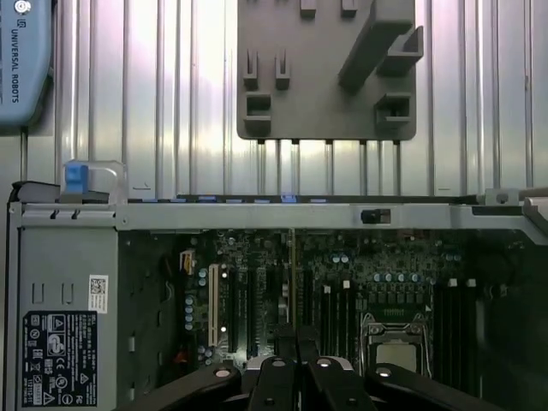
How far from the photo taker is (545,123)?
39.8 centimetres

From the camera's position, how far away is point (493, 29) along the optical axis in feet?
1.321

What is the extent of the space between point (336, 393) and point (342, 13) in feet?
1.347

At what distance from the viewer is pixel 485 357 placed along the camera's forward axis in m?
0.358

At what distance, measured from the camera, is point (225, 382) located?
0.102 meters

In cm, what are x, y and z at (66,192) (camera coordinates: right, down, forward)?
(-14.2, -1.3, 23.1)

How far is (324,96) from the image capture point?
392mm

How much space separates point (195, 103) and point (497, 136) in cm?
35.8

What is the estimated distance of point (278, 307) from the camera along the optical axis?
0.370m

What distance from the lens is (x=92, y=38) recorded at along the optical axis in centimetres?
39.8

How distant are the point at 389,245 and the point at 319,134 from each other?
14.8 cm

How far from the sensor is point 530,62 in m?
0.401

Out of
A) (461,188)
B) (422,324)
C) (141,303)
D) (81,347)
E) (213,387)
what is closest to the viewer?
(213,387)

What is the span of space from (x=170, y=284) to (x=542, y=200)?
31.3 cm

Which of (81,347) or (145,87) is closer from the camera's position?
(81,347)

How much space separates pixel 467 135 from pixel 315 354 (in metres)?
0.372

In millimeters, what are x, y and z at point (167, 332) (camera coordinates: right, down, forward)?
(-105, 122, 336)

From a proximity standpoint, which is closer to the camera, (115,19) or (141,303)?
(141,303)

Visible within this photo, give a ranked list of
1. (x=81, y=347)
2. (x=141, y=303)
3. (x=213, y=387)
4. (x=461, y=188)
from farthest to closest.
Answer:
1. (x=461, y=188)
2. (x=141, y=303)
3. (x=81, y=347)
4. (x=213, y=387)

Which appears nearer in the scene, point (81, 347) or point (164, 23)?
point (81, 347)

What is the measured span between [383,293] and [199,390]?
311 millimetres

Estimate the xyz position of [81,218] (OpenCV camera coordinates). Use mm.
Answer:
(-126, 5, 223)

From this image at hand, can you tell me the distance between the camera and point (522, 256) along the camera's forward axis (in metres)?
0.302
